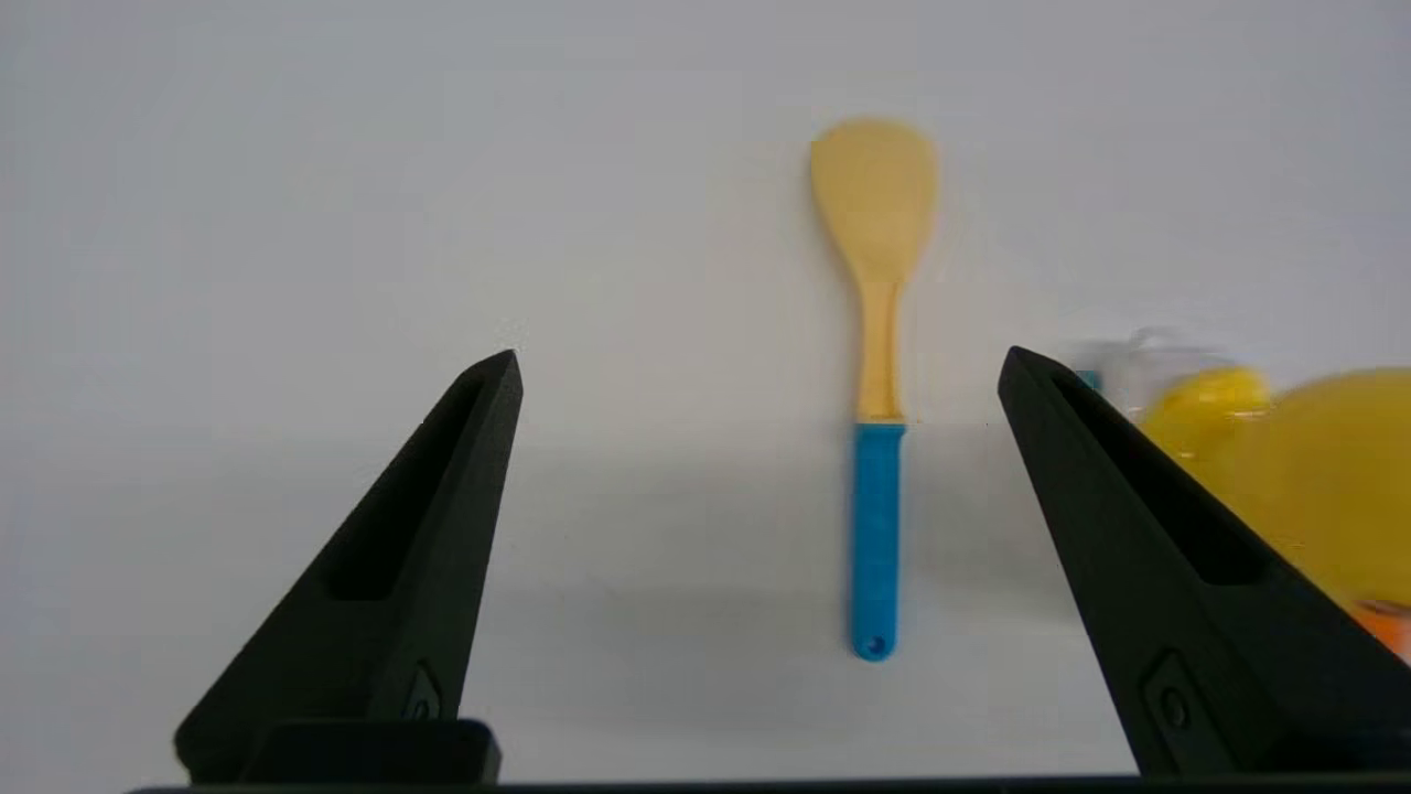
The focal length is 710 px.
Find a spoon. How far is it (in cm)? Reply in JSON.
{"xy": [874, 158], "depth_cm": 23.3}
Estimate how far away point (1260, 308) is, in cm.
23.9
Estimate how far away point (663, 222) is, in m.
0.239
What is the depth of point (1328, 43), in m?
0.243
